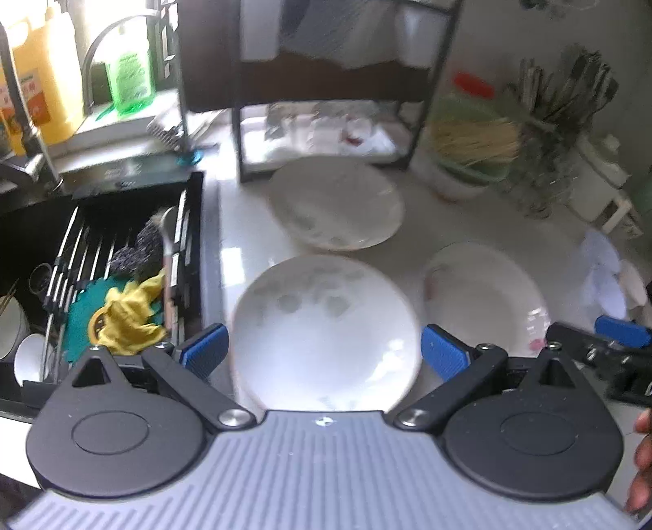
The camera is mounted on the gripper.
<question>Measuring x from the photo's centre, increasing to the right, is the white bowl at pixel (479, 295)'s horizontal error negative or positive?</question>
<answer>Positive.</answer>
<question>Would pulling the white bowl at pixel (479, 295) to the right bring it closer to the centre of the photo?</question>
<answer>No.</answer>
